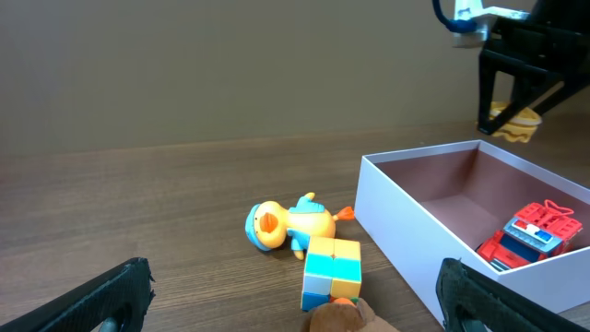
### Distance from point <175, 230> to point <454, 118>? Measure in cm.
Somewhere around 68.9 cm.

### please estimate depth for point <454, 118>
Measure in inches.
Its depth is about 29.3 in.

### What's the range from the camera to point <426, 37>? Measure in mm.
I'd say 622 mm.

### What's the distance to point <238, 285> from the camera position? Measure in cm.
Somewhere near 30.2 cm.

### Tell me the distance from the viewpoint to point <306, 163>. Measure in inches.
21.0 in, roughly.

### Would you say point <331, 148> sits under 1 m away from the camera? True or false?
True

